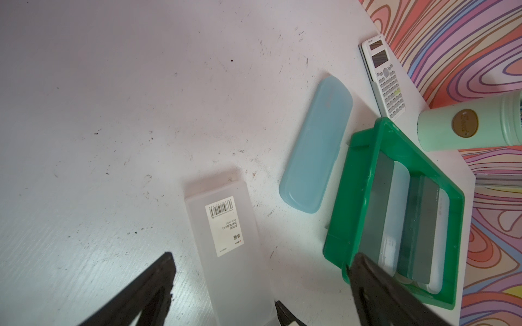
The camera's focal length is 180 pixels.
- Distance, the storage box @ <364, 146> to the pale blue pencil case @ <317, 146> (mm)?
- About 90 mm apart.
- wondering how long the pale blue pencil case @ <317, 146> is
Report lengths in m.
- Around 0.22 m, longest side.
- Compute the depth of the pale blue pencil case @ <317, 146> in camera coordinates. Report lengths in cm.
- It's 29 cm away.
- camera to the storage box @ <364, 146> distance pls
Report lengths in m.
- The storage box @ <364, 146> sits about 0.31 m away.
